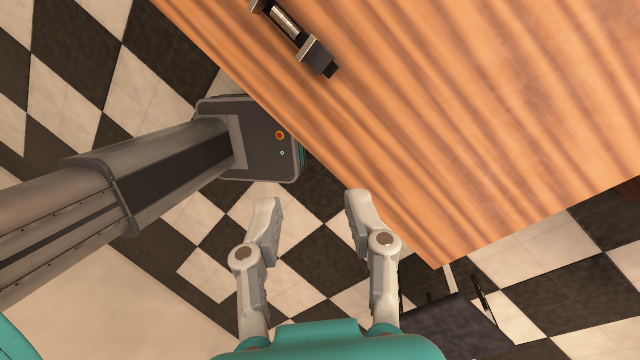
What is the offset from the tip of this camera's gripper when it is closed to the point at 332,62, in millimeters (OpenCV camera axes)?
(31, -278, 387)

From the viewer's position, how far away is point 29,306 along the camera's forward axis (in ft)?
6.465

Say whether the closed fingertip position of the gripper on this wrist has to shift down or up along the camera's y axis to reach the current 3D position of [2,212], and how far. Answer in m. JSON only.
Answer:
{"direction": "down", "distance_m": 0.055}

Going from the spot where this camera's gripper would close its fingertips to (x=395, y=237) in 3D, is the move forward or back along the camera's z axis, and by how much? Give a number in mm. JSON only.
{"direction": "back", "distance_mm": 27}

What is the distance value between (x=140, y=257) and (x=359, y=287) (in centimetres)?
240.5

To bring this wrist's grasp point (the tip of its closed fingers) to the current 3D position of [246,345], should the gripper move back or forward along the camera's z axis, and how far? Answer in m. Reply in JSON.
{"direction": "back", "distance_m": 0.055}

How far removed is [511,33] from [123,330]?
3.415 meters

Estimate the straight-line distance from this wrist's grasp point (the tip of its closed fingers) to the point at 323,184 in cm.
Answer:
147.4

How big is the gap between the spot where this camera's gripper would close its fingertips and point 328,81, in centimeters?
49.8

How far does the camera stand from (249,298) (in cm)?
7.6

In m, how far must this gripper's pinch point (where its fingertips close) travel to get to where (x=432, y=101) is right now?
0.511

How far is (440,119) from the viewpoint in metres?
0.528

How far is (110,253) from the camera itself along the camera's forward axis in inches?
100.27

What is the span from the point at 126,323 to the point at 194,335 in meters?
0.680

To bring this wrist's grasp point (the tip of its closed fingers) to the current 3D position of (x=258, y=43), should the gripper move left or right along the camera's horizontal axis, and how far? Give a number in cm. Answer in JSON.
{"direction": "left", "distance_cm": 14.3}

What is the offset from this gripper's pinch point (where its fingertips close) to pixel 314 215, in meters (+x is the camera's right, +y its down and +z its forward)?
(-0.038, 0.250, 1.620)

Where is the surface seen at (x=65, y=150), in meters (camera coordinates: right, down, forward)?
(-2.266, -0.263, 2.043)

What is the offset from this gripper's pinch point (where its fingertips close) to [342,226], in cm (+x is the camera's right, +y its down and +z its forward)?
(17.1, 32.9, 159.5)

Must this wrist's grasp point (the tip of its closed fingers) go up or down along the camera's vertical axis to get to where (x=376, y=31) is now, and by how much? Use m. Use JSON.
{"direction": "up", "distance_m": 0.331}

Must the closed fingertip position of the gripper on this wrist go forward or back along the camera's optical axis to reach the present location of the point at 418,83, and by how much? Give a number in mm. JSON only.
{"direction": "forward", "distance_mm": 388}
